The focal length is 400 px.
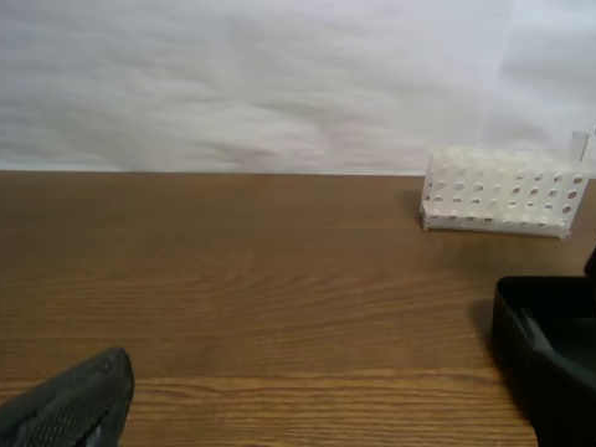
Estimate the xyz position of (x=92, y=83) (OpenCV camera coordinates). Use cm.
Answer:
(-29.4, -20.1, 59.8)

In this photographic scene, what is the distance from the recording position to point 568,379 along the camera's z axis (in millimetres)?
78

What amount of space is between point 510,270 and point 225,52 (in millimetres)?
461

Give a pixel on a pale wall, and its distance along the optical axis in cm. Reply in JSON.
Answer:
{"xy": [247, 75], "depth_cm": 57.6}

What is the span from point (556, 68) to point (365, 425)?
0.563 m

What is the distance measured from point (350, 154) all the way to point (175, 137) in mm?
270

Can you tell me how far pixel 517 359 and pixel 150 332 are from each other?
0.968ft

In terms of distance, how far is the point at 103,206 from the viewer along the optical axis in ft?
1.789

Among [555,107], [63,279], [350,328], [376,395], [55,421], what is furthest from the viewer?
[555,107]

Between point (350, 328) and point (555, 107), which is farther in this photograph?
point (555, 107)

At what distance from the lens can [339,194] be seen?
57.8 centimetres

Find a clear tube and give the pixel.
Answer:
(580, 147)

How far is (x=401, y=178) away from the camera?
24.96 inches

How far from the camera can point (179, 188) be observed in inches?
23.47

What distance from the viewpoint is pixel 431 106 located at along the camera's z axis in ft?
1.910

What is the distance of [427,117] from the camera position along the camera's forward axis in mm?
590

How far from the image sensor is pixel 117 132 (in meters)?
0.629

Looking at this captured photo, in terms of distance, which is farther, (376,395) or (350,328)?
(350,328)

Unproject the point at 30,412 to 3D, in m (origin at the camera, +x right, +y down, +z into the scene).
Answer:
(-0.044, 0.031, 0.069)
